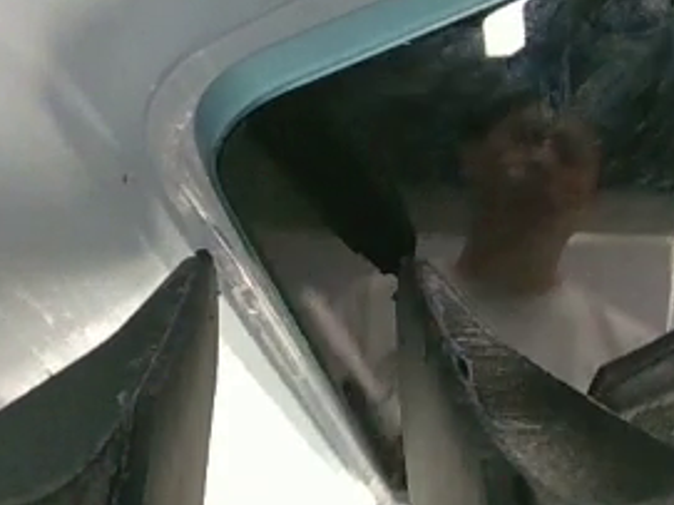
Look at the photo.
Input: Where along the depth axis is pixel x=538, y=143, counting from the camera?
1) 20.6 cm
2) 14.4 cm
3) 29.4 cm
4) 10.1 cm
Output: 2
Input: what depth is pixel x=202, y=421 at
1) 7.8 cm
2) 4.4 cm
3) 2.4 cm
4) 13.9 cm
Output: 4
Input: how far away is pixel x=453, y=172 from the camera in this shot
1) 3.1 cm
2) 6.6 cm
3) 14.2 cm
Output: 3
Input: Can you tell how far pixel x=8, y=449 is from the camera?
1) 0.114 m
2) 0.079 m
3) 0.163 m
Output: 2
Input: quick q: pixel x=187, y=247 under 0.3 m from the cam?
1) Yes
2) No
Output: 1
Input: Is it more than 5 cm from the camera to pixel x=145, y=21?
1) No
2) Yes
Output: 2
